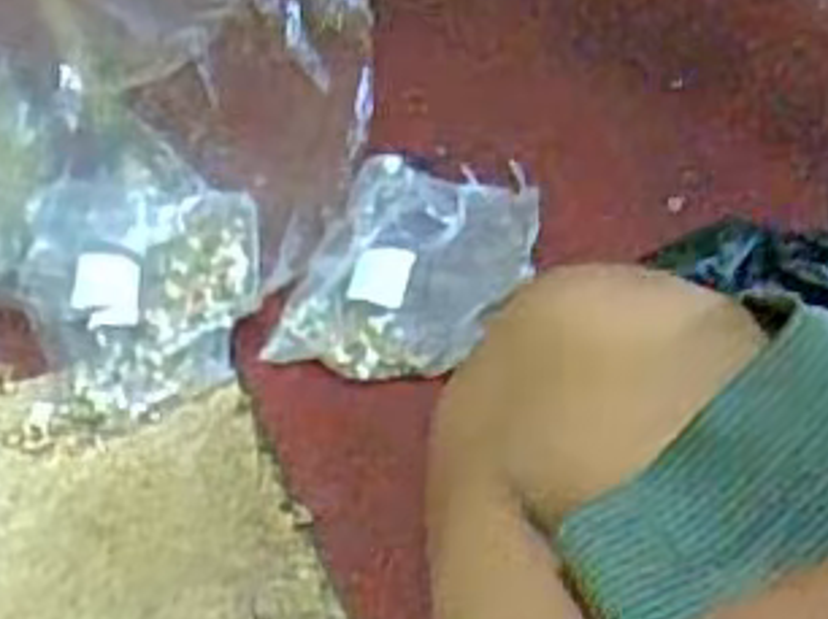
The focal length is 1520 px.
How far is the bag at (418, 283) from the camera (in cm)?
76.3
